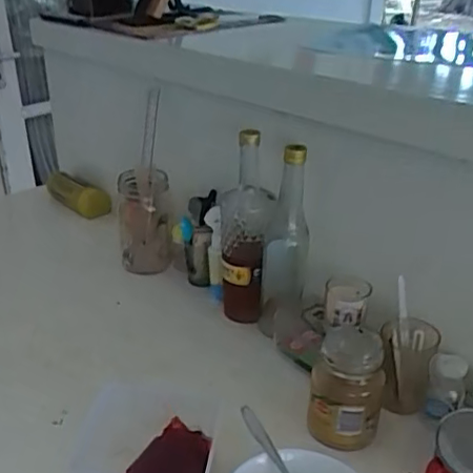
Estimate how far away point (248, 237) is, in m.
0.834
